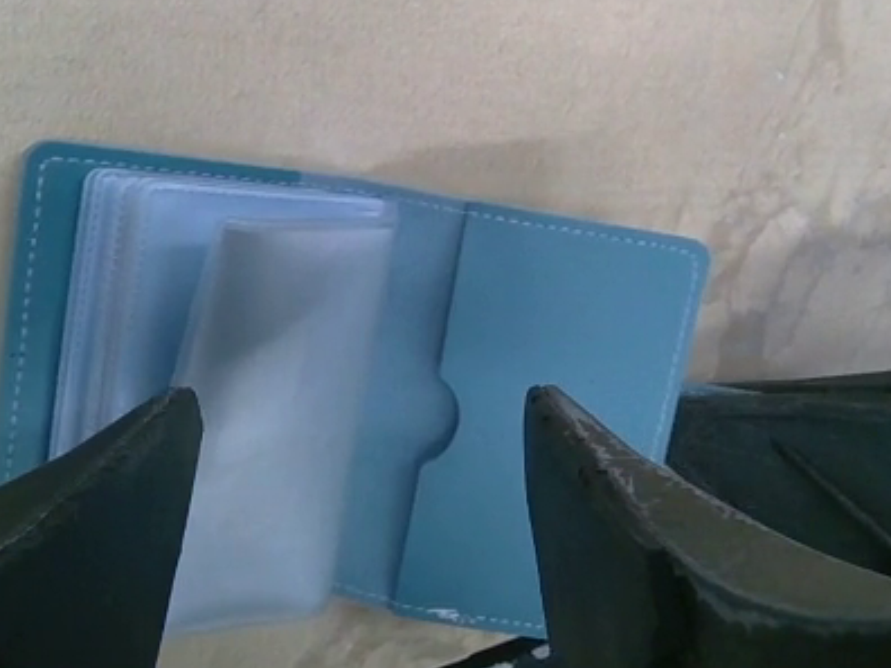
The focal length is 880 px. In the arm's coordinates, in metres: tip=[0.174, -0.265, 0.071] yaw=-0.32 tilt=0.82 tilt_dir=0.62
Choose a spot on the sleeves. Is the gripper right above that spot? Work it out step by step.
Sleeves: pixel (280, 410)
Where the gripper would land: (283, 359)
Error right in the image ≈ -0.001 m
Error up in the image ≈ -0.011 m
Image right, in the arm's axes = (cos(yaw), sin(yaw)) = (cos(-0.32), sin(-0.32)) = (0.949, -0.315)
Image up, in the arm's axes = (-sin(yaw), cos(yaw)) = (0.315, 0.949)
Move = error right · image right + error up · image up = -0.001 · (0.949, -0.315) + (-0.011) · (0.315, 0.949) = (-0.004, -0.010) m
Target = tip + move = (0.174, -0.265) + (-0.004, -0.010) = (0.170, -0.275) m
Length of the move = √((-0.004)² + (-0.010)²) = 0.011 m
Lined up (within 0.02 m)? 0.011 < 0.02, so yes
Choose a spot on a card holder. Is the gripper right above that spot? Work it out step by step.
Card holder: pixel (565, 331)
Where the gripper would land: (283, 359)
Error right in the image ≈ 0.066 m
Error up in the image ≈ -0.002 m
Image right, in the arm's axes = (cos(yaw), sin(yaw)) = (cos(-0.32), sin(-0.32)) = (0.949, -0.315)
Image up, in the arm's axes = (-sin(yaw), cos(yaw)) = (0.315, 0.949)
Move = error right · image right + error up · image up = 0.066 · (0.949, -0.315) + (-0.002) · (0.315, 0.949) = (0.062, -0.023) m
Target = tip + move = (0.174, -0.265) + (0.062, -0.023) = (0.236, -0.288) m
Length of the move = √(0.062² + (-0.023)²) = 0.066 m
Lined up (within 0.02 m)? 0.066 ≥ 0.02, so no
